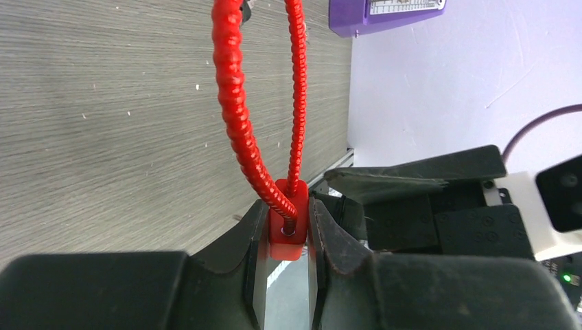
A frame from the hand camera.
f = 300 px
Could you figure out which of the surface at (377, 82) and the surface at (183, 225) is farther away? surface at (377, 82)
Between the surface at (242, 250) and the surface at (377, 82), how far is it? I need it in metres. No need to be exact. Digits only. 0.75
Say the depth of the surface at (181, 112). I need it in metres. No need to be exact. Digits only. 0.29
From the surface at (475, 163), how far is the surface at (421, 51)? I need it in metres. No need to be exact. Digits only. 0.59
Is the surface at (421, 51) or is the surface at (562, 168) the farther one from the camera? surface at (421, 51)
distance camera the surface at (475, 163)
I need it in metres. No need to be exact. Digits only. 0.20
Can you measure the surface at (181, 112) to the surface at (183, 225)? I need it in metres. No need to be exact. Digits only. 0.12
